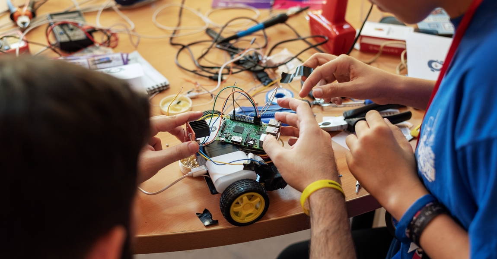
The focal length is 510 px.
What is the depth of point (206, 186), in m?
0.753
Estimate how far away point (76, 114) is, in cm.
48.0
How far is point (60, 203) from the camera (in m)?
0.483
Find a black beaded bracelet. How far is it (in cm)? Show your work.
Location: (423, 220)
Edge pixels: (408, 237), (438, 203)
Apparent size = √((438 − 408)² + (237 − 203)²) = 45 px
Physical size ≈ 5.7 cm
Distance = focal length × physical size / apparent size = 510 × 5.7 / 45 = 64.6 cm
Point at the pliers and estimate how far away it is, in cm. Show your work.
Location: (361, 116)
Edge pixels: (319, 125), (409, 111)
Apparent size = √((409 − 319)² + (125 − 111)²) = 91 px
Physical size ≈ 14.9 cm
Distance = focal length × physical size / apparent size = 510 × 14.9 / 91 = 83.5 cm
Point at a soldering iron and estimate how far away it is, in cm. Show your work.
Location: (265, 24)
Edge pixels: (218, 42), (308, 6)
Apparent size = √((308 − 218)² + (42 − 6)²) = 97 px
Physical size ≈ 20.0 cm
Distance = focal length × physical size / apparent size = 510 × 20.0 / 97 = 105.2 cm
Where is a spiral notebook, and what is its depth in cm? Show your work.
Location: (148, 75)
Edge pixels: (129, 53), (160, 90)
Apparent size = √((160 − 129)² + (90 − 53)²) = 48 px
Physical size ≈ 8.8 cm
Distance = focal length × physical size / apparent size = 510 × 8.8 / 48 = 93.5 cm
